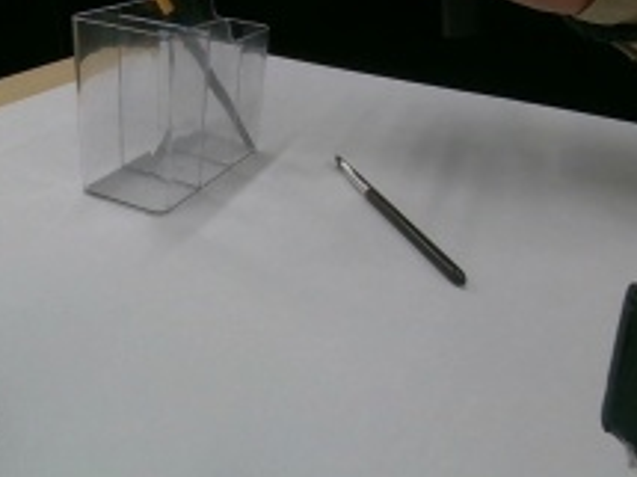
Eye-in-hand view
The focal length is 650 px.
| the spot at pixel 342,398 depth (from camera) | 9.9 inches |
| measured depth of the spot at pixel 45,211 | 13.6 inches |
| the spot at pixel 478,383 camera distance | 10.7 inches |
